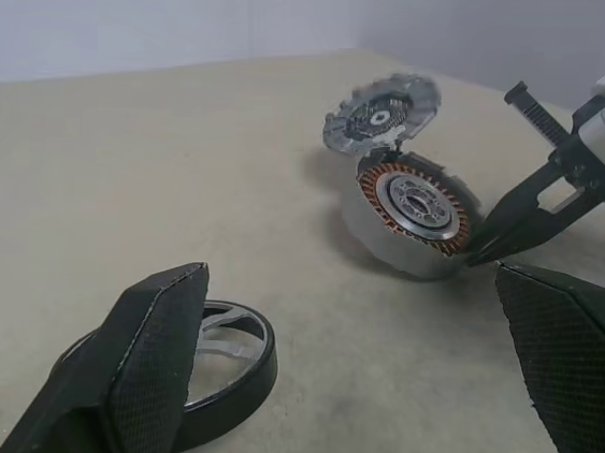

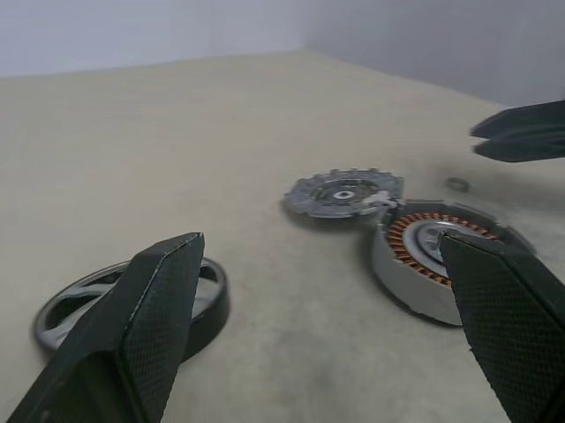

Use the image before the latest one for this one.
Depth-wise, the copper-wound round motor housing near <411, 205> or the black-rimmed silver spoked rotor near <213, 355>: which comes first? I'd say the black-rimmed silver spoked rotor.
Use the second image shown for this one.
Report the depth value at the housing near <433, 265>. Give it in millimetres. That's 177 mm.
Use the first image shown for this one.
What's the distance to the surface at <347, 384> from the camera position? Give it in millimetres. Estimated at 172 mm.
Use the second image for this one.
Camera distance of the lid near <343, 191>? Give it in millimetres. 249 mm.
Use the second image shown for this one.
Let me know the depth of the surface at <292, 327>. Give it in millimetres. About 170 mm.
